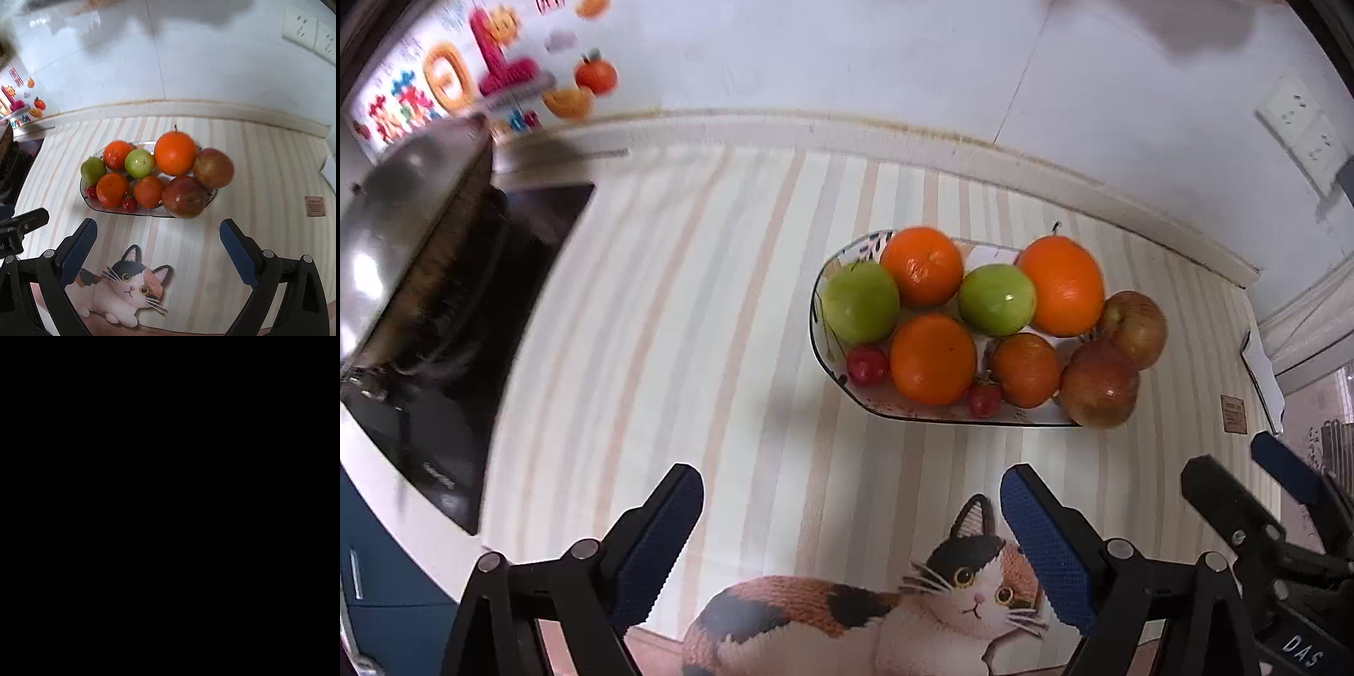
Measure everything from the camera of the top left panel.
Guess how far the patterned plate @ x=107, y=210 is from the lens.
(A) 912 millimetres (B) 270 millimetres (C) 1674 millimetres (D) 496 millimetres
B
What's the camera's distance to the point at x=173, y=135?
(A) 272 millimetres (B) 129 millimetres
A
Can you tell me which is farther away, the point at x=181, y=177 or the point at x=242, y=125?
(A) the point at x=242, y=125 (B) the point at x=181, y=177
A
